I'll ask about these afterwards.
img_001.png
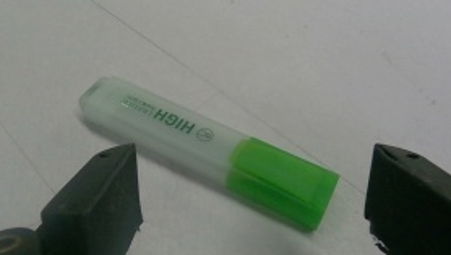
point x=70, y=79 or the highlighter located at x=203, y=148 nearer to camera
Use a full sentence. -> From the camera's viewpoint, the closer of point x=70, y=79 and the highlighter located at x=203, y=148 is the highlighter located at x=203, y=148.
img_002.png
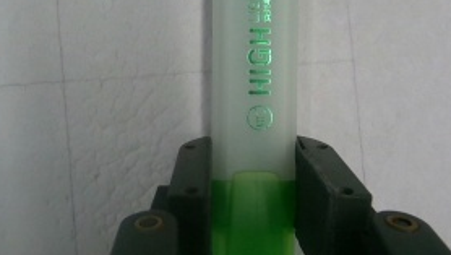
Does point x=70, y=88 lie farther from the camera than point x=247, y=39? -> yes
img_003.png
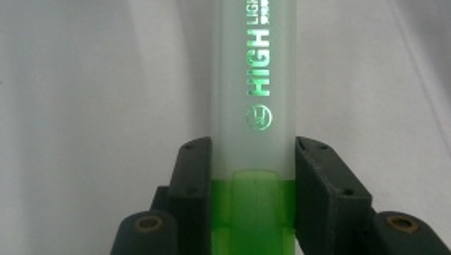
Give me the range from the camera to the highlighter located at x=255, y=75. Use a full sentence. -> The camera sees the highlighter located at x=255, y=75 at a depth of 8.5 centimetres.
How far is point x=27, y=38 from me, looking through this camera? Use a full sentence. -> The distance from the camera to point x=27, y=38 comes out to 15.8 centimetres.
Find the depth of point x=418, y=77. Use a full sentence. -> The range from the camera to point x=418, y=77 is 14.6 centimetres.
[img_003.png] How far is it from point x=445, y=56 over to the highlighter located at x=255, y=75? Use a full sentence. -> Going straight from point x=445, y=56 to the highlighter located at x=255, y=75 covers 10.7 centimetres.
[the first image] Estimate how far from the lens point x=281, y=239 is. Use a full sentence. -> The distance between the lens and point x=281, y=239 is 13.5 centimetres.
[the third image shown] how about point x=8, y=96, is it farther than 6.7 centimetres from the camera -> yes
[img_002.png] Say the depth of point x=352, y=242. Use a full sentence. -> From the lens, point x=352, y=242 is about 7.1 centimetres away.
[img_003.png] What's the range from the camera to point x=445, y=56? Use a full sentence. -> The z-distance from the camera to point x=445, y=56 is 14.9 centimetres.
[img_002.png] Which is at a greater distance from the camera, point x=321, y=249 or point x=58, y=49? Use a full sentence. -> For point x=321, y=249 versus point x=58, y=49, the deeper object is point x=58, y=49.
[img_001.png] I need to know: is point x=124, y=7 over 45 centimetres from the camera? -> no
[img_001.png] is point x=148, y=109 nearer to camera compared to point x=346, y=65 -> yes
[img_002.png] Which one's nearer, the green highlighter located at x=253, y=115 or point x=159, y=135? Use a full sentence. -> Of the green highlighter located at x=253, y=115 and point x=159, y=135, the shallower in depth is the green highlighter located at x=253, y=115.
